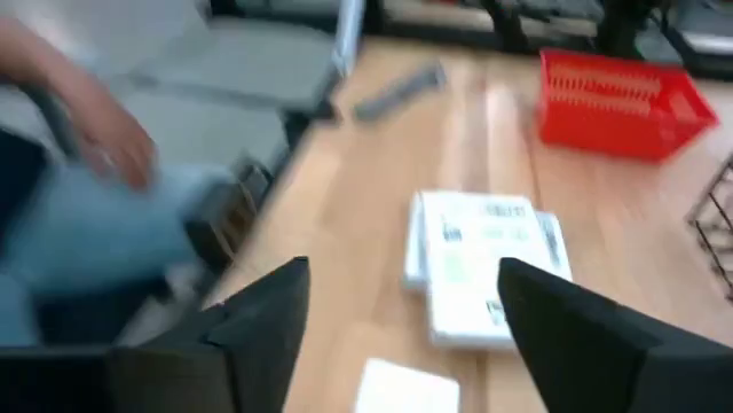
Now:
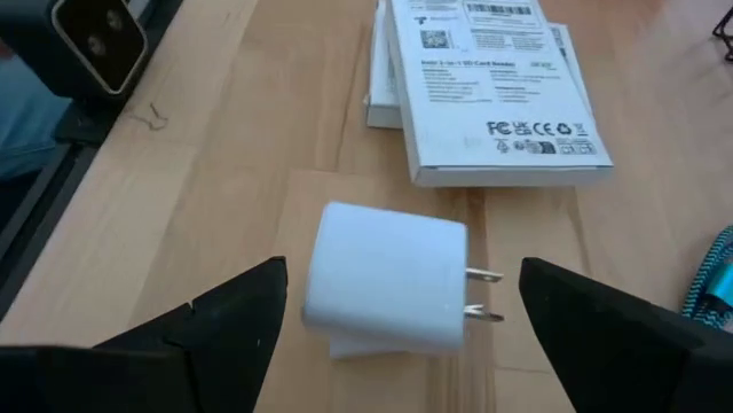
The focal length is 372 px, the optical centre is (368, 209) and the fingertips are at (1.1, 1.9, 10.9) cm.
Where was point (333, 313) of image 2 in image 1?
out of view
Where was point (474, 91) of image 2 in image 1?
[478, 274]
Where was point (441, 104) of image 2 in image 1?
[453, 285]
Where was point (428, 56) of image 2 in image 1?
[448, 247]
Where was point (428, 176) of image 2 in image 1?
[441, 338]
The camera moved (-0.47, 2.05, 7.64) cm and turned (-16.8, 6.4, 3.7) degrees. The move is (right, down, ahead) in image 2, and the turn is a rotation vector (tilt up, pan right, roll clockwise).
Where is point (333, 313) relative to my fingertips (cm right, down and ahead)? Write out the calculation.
In image 1: out of view, so can't triangulate
Depth ≈ 11.4 cm
Right of the camera = (x − centre x) × depth ÷ focal length = (333 − 368) × 11.4 ÷ 372 = -1.1 cm
Down from the camera = (y − centre y) × depth ÷ focal length = (313 − 209) × 11.4 ÷ 372 = 3.2 cm
From the fingertips = (right, down, depth) − fingertips = (-1.1, 3.2, 11.4) − (1.1, 1.9, 10.9) = (-2.2, 1.3, 0.5) cm
Between the fingers? maybe
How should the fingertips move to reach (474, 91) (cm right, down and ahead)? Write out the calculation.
In image 1: (478, 274)
Lens distortion: small
With the camera's turn undone = (478, 274) rotated by (16.8, -6.4, -3.7) degrees = (434, 158)
Disparity in y = 158 − 91 = 67 px
Pixels from centre = 158 − 209 = -51 px
Depth = (focal length × move down − pixels from centre × move ahead) ÷ disparity = (372 × 2.05 − (-51) × 7.64) ÷ 67 = (762.6 − (-389.64)) ÷ 67 = 1152.24 ÷ 67 = 17.2 cm
Right of the camera = (x − centre x) × depth ÷ focal length = (474 − 368) × 17.2 ÷ 372 = 4.9 cm
Down from the camera = (y − centre y) × depth ÷ focal length = (91 − 209) × 17.2 ÷ 372 = -5.5 cm
From the fingertips = (right, down, depth) − fingertips = (4.9, -5.5, 17.2) − (1.1, 1.9, 10.9) = (3.8, -7.4, 6.3) cm
Between the fingers? no
